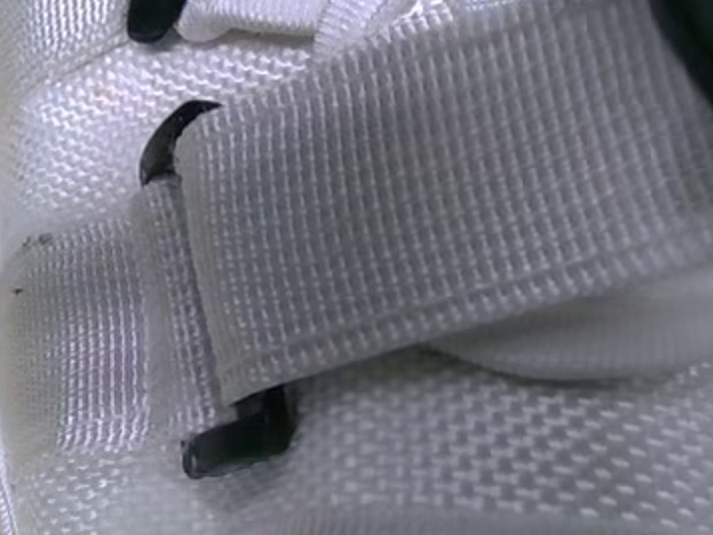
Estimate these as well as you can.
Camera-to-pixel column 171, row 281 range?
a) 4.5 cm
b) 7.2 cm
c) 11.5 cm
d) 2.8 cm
b) 7.2 cm
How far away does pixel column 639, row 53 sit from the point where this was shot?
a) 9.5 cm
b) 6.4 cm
b) 6.4 cm
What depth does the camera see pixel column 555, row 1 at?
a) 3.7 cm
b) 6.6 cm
b) 6.6 cm
